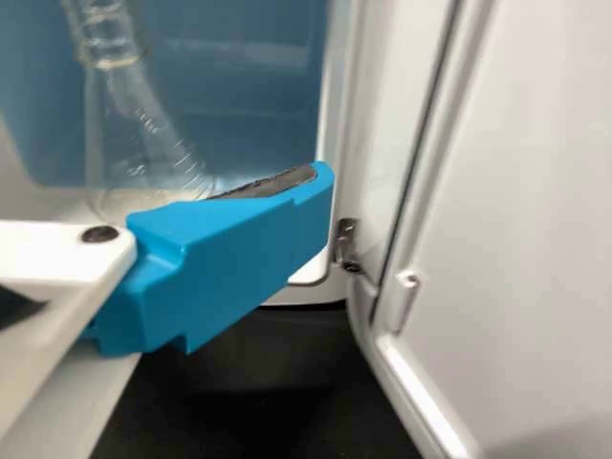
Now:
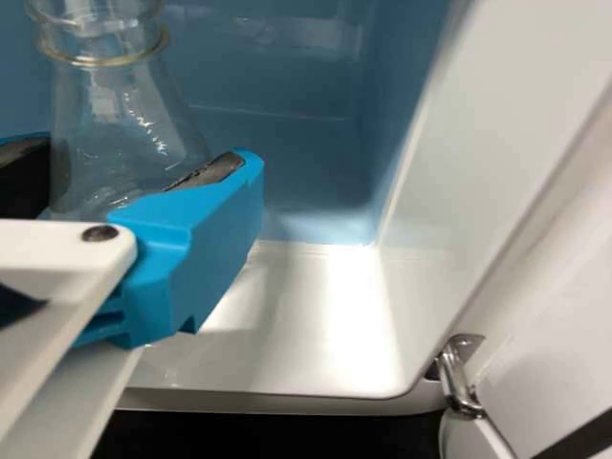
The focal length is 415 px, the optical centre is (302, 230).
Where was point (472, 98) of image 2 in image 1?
[337, 76]
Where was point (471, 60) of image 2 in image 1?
[337, 55]
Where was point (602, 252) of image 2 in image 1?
[379, 140]
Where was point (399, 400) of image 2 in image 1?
[323, 286]
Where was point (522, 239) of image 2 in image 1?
[352, 144]
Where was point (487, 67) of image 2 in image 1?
[339, 56]
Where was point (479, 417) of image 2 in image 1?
[359, 272]
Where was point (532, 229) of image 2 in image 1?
[354, 136]
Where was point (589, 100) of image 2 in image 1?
[351, 60]
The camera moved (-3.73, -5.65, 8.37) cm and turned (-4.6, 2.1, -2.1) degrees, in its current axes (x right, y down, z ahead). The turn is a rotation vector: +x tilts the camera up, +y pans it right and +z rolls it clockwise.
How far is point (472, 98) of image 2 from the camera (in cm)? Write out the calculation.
In image 1: (337, 76)
Lens distortion: small
Corrected for the turn = (337, 76) rotated by (4.6, -2.1, 2.1) degrees = (329, 39)
Parallax in x = 329 − 472 = -143 px
Pixels from centre = 329 − 302 = 27 px
Depth = (focal length × move right − pixels from centre × move ahead) / parallax = (415 × (-3.73) − 27 × 8.37) / (-143) = (-1547.95 − 225.99) / (-143) = -1773.94 / (-143) = 12.4 cm
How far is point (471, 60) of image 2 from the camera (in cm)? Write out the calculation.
In image 1: (337, 55)
Lens distortion: small
Corrected for the turn = (337, 55) rotated by (4.6, -2.1, 2.1) degrees = (330, 16)
Parallax in x = 330 − 471 = -141 px
Pixels from centre = 330 − 302 = 28 px
Depth = (focal length × move right − pixels from centre × move ahead) / parallax = (415 × (-3.73) − 28 × 8.37) / (-141) = (-1547.95 − 234.36) / (-141) = -1782.31 / (-141) = 12.6 cm
